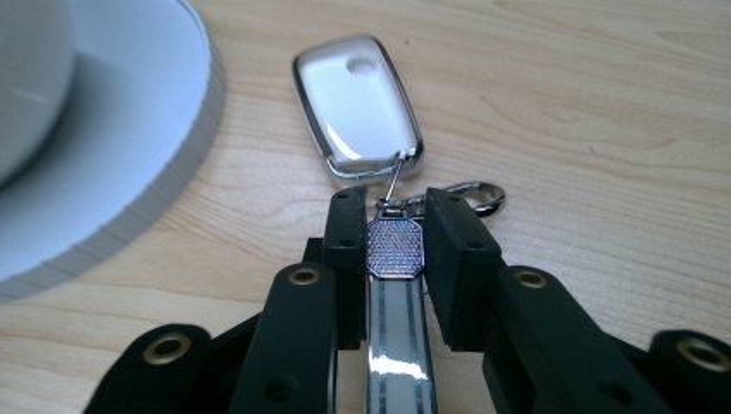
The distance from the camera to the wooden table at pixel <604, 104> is 15.6 cm.
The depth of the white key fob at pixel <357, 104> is 14.7 cm.
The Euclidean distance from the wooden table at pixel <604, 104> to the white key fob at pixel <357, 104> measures 10.4 cm.
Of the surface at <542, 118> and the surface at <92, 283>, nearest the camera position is the surface at <92, 283>.
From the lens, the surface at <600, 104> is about 15.6 cm away.
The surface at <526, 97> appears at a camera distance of 16.0 cm.
